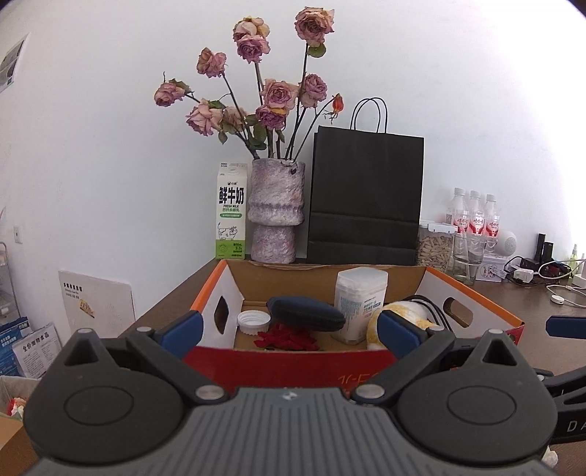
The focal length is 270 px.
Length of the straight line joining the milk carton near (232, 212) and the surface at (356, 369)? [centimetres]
52.3 centimetres
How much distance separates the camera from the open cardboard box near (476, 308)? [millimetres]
284 millimetres
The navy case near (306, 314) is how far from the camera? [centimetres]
25.2 centimetres
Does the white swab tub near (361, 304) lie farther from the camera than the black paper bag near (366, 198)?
no
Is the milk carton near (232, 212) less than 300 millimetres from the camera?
no
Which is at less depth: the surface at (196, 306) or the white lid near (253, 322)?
the surface at (196, 306)
